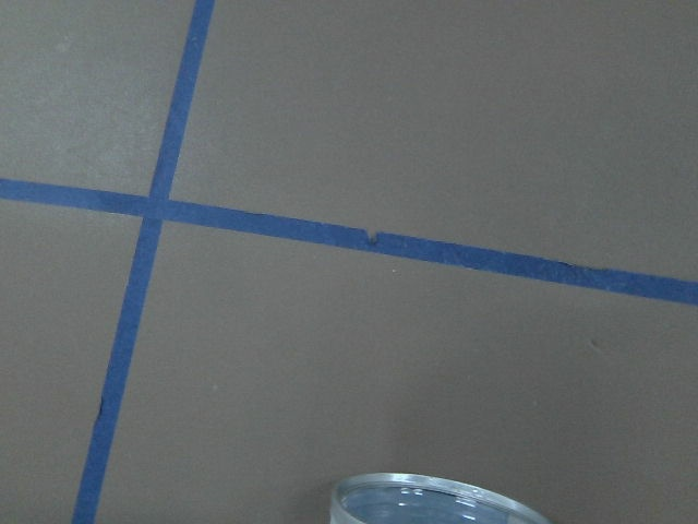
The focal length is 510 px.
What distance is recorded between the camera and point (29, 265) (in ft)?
0.788

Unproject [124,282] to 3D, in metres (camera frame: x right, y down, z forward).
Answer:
(-0.104, 0.008, 0.235)

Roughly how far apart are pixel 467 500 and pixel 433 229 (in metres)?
0.115

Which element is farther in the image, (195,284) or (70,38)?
(70,38)

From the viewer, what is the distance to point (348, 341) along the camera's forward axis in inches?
8.80

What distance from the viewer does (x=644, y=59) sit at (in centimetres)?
23.2

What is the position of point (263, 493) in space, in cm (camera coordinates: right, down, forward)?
(-3.7, 9.8, 21.7)

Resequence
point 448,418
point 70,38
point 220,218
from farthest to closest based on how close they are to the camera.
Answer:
1. point 70,38
2. point 220,218
3. point 448,418

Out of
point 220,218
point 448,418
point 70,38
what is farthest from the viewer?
point 70,38

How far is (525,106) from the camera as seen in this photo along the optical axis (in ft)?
0.764

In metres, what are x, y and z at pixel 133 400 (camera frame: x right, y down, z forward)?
(-0.097, 0.061, 0.227)

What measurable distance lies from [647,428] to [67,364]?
25.4cm

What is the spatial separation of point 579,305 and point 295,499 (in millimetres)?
147

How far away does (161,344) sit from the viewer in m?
0.230

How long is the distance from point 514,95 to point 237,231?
0.469ft

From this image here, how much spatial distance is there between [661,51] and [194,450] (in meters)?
0.277

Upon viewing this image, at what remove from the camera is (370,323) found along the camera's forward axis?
0.224m

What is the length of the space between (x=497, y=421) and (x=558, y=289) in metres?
0.062

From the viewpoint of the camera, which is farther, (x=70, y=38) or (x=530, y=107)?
(x=70, y=38)

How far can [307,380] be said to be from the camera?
0.729 ft

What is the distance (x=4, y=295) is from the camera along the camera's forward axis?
239mm

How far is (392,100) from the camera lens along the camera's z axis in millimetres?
238

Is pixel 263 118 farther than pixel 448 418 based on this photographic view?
Yes
